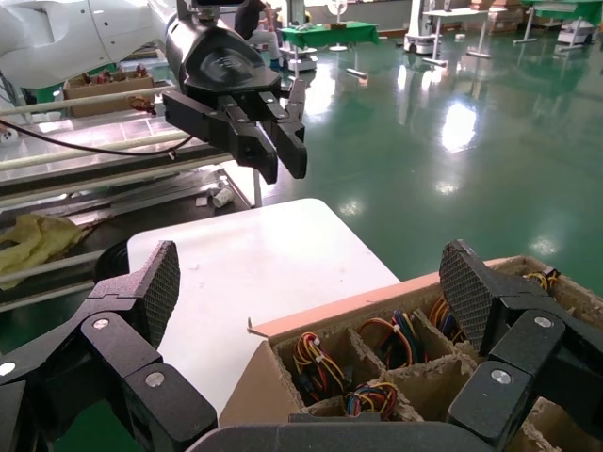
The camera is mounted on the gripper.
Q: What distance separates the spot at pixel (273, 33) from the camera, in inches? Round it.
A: Around 216in.
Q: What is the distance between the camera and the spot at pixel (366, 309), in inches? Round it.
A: The depth is 19in.
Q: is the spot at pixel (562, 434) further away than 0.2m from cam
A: Yep.
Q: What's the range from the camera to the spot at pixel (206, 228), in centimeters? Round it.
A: Somewhere near 106cm.
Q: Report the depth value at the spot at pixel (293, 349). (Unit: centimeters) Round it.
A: Somewhere near 43cm.
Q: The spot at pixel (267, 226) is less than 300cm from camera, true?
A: Yep.
